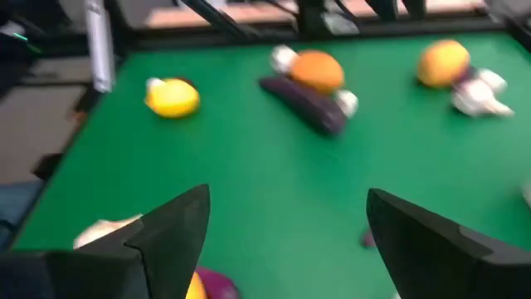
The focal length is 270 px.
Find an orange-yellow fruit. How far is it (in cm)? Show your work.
Position in the image: (316, 69)
Endpoints: (295, 59), (343, 83)
Apparent span = √((343 - 295)² + (83 - 59)²) = 54 px
Real span ≈ 8.0 cm
Depth = focal length · real span / apparent span = 270 · 8.0 / 54 = 40.0 cm
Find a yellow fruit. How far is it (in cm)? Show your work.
Position in the image: (172, 100)
Endpoints: (146, 98), (198, 98)
Apparent span = 198 - 146 = 52 px
Real span ≈ 7.3 cm
Depth = focal length · real span / apparent span = 270 · 7.3 / 52 = 37.9 cm
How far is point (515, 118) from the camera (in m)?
0.360
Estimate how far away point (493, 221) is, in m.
0.274
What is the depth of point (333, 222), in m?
0.284
